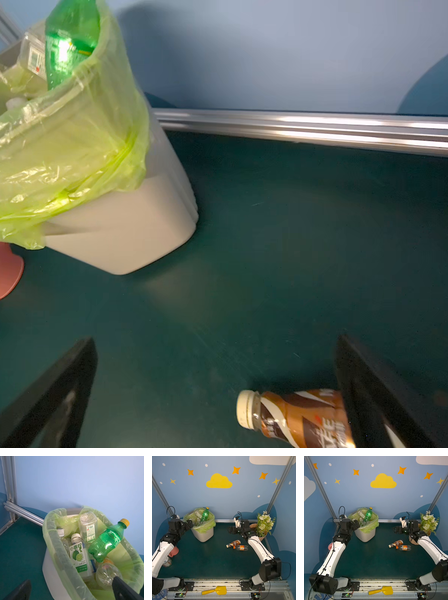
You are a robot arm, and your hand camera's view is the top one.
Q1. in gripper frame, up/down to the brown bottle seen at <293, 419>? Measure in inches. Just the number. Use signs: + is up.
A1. -7.6

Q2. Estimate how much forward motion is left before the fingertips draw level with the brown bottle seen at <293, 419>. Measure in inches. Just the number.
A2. 2.7

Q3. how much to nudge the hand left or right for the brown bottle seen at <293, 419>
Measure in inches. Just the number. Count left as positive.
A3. -3.4

